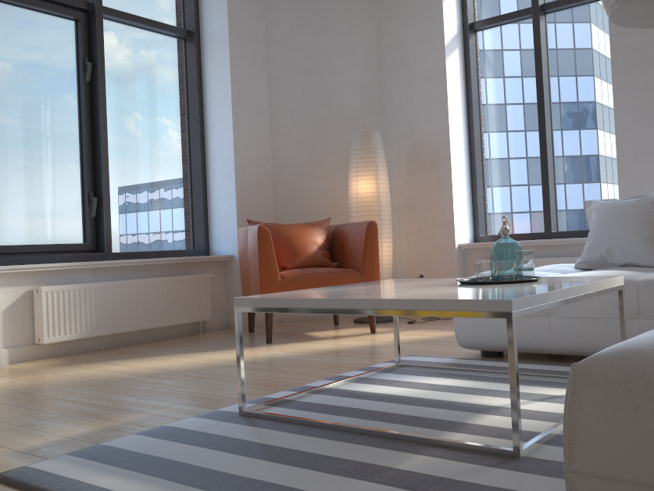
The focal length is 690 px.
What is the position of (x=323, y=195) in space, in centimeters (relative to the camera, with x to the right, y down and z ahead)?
(-3, -43, 602)

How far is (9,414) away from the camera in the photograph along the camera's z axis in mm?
2833

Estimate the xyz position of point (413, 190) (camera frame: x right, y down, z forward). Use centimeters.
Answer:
(74, -47, 591)

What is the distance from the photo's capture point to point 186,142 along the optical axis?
5.83m

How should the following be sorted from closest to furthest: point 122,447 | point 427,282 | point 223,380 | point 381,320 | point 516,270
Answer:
1. point 122,447
2. point 516,270
3. point 427,282
4. point 223,380
5. point 381,320

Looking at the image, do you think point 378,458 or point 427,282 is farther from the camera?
point 427,282

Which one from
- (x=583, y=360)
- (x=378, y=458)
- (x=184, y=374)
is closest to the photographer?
(x=583, y=360)

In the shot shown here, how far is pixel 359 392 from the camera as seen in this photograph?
2.86 meters

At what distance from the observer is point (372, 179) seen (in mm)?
5537

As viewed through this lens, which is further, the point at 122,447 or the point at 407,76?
the point at 407,76

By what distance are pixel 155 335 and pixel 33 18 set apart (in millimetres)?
2387

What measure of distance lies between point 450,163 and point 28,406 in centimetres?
380

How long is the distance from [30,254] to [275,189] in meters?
2.09

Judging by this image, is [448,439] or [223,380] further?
[223,380]

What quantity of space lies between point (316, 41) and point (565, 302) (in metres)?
4.36

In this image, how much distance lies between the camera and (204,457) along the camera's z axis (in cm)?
206

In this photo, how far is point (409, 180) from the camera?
233 inches

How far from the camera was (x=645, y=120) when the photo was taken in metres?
4.75

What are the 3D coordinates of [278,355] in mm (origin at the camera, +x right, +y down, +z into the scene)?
(-284, 644, 4085)

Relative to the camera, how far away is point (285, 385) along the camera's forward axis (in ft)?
10.3

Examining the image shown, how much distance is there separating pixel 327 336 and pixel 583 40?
3.10 metres

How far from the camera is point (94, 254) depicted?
497 centimetres

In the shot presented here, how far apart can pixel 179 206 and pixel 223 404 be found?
3181 millimetres
